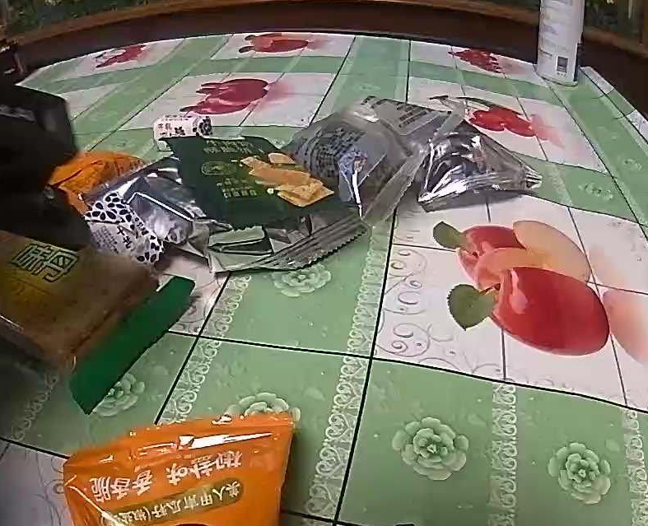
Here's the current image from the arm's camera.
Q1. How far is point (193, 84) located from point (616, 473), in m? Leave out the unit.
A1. 0.417

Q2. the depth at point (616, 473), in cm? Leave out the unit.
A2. 13.1

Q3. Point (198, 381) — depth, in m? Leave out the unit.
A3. 0.156

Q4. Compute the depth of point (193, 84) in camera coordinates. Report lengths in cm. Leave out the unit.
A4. 42.3

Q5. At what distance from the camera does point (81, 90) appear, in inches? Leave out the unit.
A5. 18.1

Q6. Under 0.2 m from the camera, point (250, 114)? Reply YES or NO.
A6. NO.

